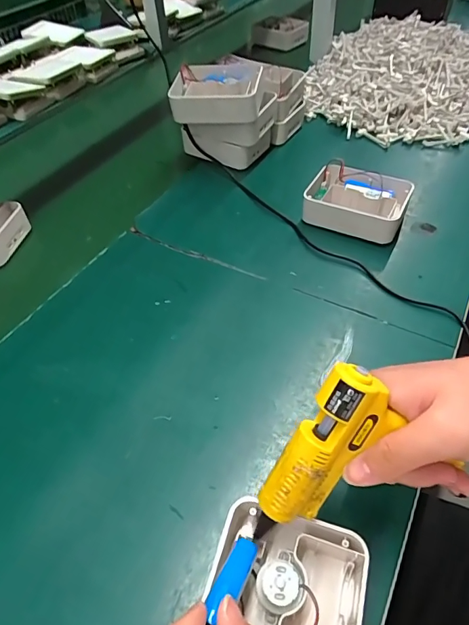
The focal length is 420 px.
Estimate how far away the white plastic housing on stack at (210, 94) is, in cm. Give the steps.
Opposite edges: (168, 94), (263, 93)
Real size ≈ 14.1 cm
Size in pixels = √((263 - 168)² + (94 - 93)²) = 95 px
Distance = focal length × real size / size in pixels = 420 × 14.1 / 95 = 62.3 cm
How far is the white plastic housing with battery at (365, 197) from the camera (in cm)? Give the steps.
Opposite edges: (306, 188), (404, 216)
Real size ≈ 13.9 cm
Size in pixels = √((404 - 306)² + (216 - 188)²) = 102 px
Distance = focal length × real size / size in pixels = 420 × 13.9 / 102 = 57.2 cm
